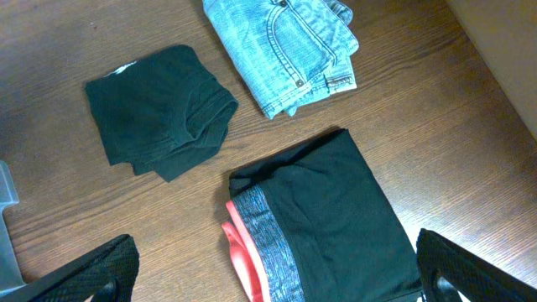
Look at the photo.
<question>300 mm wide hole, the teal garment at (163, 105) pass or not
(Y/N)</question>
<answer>Y</answer>
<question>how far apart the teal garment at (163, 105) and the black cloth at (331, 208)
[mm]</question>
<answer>My estimate is 244 mm.</answer>
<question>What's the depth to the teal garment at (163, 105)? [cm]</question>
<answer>Looks like 33.8 cm.</answer>
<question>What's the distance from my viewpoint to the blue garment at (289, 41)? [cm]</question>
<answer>I'd estimate 35.1 cm.</answer>
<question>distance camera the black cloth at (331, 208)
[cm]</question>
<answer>The depth is 33.6 cm.</answer>
